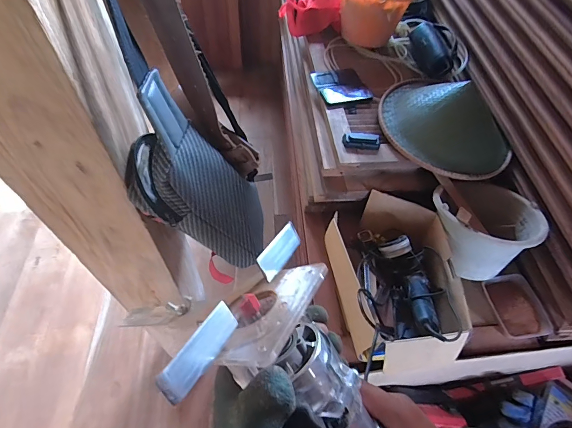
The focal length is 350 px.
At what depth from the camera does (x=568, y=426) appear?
3.356 ft

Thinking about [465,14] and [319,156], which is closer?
[319,156]

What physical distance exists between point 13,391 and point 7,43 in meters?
1.295

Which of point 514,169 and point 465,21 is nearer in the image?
point 514,169

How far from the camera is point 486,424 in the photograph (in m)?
0.982

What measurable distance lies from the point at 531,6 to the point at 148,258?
4.464ft

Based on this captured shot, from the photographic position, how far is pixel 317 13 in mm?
1392

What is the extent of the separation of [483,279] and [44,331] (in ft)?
4.932

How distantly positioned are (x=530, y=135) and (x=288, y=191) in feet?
3.080

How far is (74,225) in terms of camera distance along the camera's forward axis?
549 millimetres

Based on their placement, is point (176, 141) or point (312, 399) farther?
point (176, 141)

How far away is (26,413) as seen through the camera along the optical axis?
3.679 ft

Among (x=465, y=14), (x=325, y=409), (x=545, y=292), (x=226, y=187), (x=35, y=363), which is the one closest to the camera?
(x=325, y=409)

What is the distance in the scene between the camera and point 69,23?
0.347 metres

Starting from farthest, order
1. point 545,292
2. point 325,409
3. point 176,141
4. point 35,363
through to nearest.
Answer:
point 35,363
point 545,292
point 176,141
point 325,409

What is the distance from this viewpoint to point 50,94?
0.357 metres

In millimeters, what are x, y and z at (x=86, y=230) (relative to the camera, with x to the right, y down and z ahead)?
(-319, 27, 562)

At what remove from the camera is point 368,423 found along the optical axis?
27.8 cm

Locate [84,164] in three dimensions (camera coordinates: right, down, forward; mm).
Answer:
(-251, -62, 438)

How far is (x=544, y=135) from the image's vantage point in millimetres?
967

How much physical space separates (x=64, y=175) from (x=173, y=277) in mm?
334

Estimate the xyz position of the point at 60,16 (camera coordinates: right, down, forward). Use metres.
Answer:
(-0.212, -0.186, 0.331)

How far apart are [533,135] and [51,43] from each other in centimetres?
115.9
